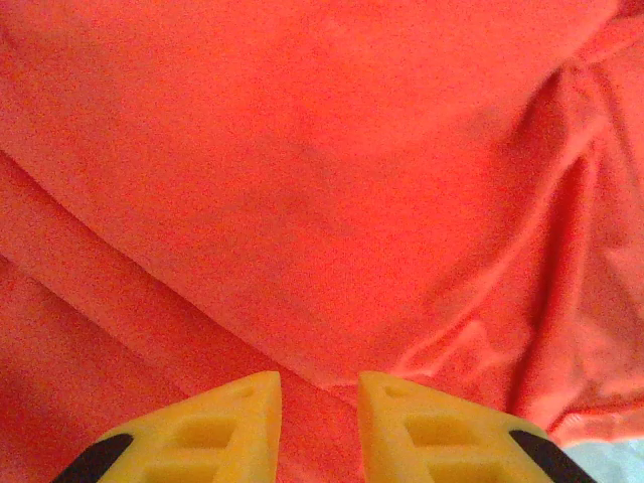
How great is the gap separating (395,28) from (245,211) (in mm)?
75

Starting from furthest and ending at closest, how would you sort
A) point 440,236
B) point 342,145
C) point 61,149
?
point 440,236 → point 342,145 → point 61,149

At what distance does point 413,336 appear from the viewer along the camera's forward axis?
147 millimetres

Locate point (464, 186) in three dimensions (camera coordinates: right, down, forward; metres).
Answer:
(0.055, -0.021, 0.147)

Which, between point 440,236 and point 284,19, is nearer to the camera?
point 284,19

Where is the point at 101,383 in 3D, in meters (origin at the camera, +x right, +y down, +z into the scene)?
(-0.058, 0.038, 0.106)

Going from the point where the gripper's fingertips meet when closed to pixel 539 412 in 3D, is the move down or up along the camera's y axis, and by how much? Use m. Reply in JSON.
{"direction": "down", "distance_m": 0.047}

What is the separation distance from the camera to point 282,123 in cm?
11.4

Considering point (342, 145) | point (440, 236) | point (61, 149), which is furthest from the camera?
point (440, 236)

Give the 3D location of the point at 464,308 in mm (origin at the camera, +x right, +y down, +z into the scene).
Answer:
(59, 26, 158)

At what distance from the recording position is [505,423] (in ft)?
0.216

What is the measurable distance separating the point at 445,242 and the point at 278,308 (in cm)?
6.8

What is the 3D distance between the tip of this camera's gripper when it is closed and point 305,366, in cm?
3.9

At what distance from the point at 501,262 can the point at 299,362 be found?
0.094 m

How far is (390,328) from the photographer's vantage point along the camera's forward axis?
14.3 cm

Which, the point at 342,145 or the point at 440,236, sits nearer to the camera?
the point at 342,145

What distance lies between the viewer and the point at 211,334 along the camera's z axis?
0.117 meters

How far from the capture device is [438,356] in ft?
0.511

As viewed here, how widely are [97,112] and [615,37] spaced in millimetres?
201

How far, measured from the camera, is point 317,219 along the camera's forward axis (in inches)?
4.91

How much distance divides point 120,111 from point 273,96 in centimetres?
4.0

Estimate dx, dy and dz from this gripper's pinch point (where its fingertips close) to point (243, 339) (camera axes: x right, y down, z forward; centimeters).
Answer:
(-2.3, -0.5, 2.9)

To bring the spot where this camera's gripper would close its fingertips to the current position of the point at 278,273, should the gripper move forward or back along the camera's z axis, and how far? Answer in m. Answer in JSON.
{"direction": "forward", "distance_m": 0.030}

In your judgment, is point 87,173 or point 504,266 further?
point 504,266

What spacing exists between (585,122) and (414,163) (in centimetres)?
9.2

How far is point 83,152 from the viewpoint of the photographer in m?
0.095

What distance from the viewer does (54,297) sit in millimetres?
99
